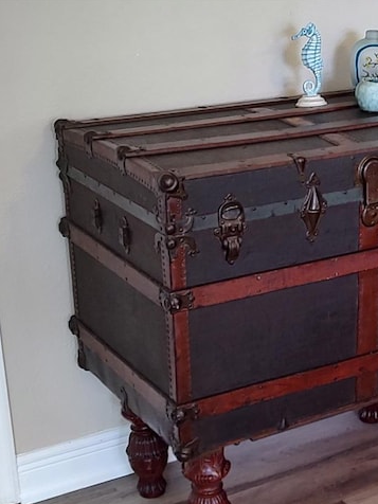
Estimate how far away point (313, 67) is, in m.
2.32
